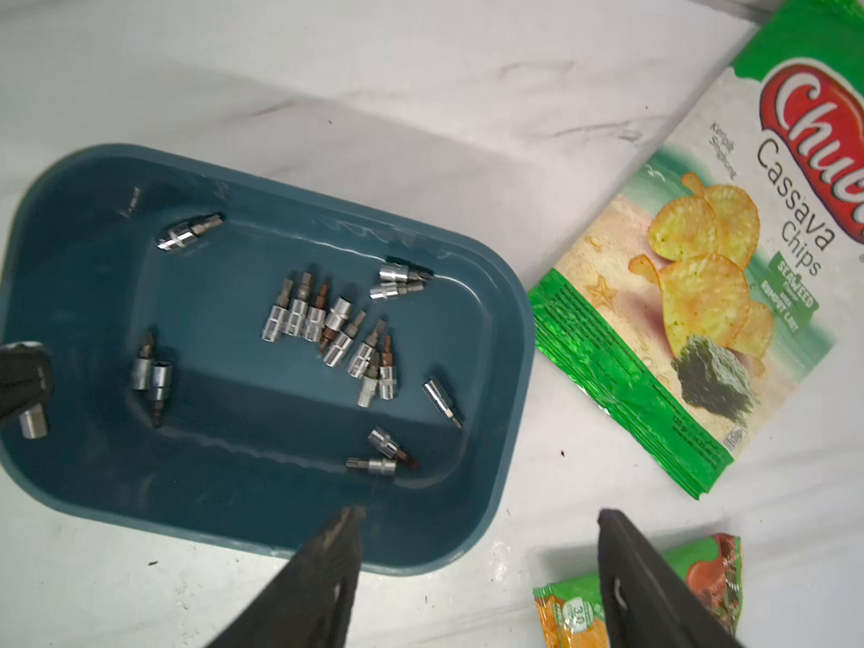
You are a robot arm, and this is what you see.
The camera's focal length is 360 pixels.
Prompt: How far are you from the snack bag near (x=805, y=178)? Measure from the fingertips. Answer in centimeters.
Response: The gap is 30.1 cm.

